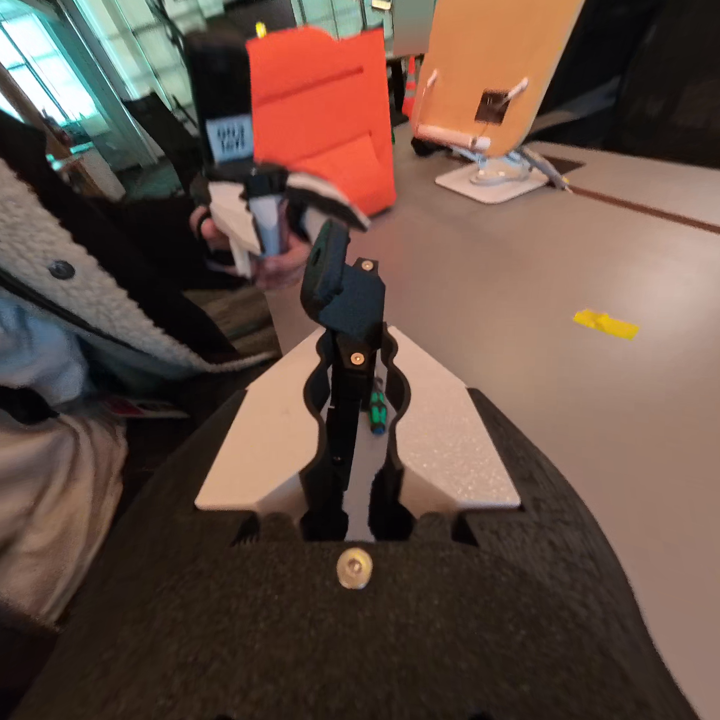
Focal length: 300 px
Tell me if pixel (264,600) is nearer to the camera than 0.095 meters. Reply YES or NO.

YES.

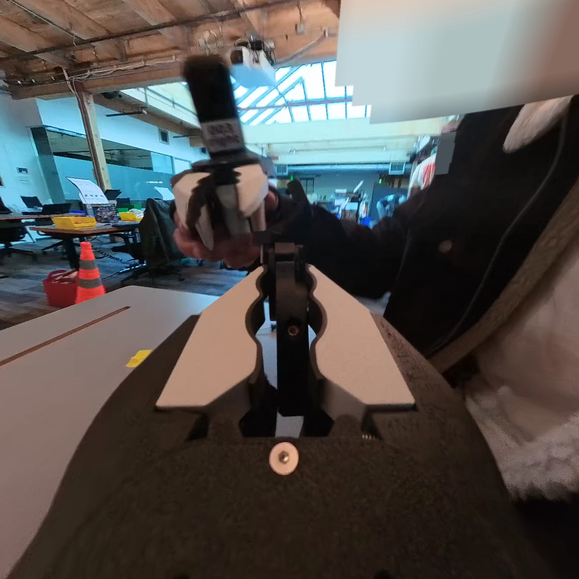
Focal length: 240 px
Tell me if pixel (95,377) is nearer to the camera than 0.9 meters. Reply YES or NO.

YES.

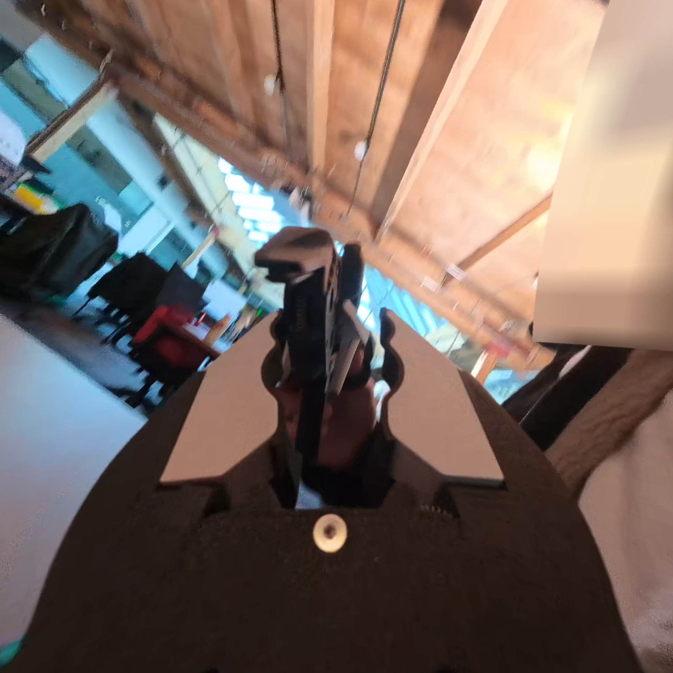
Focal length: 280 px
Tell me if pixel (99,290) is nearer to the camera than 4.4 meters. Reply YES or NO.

YES.

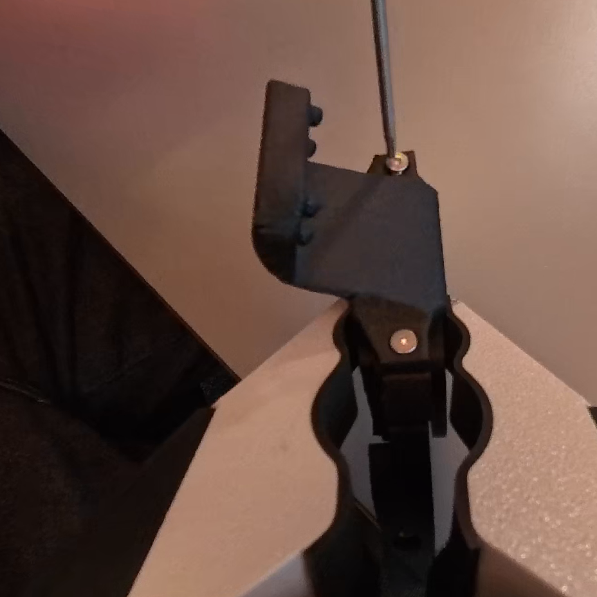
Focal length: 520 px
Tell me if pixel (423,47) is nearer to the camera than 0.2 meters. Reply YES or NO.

NO.

